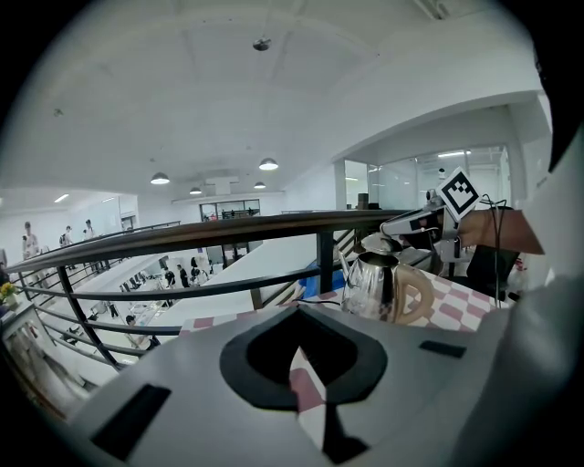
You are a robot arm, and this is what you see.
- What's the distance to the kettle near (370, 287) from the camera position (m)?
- 0.260 m
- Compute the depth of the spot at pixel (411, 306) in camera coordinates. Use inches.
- 8.8 in
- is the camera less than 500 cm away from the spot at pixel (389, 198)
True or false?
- true
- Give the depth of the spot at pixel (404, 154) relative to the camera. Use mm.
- 2573 mm
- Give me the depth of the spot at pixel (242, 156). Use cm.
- 418.2 cm
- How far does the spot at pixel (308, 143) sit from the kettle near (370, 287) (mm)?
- 4010 mm
